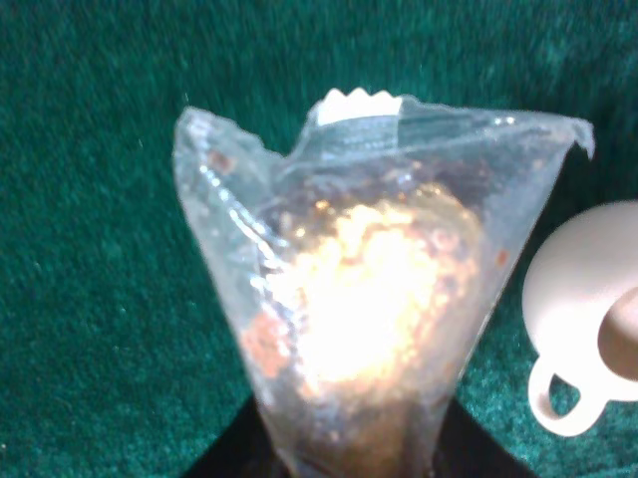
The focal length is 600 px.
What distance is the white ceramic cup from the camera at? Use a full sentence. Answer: The picture puts the white ceramic cup at a depth of 24.8 cm.
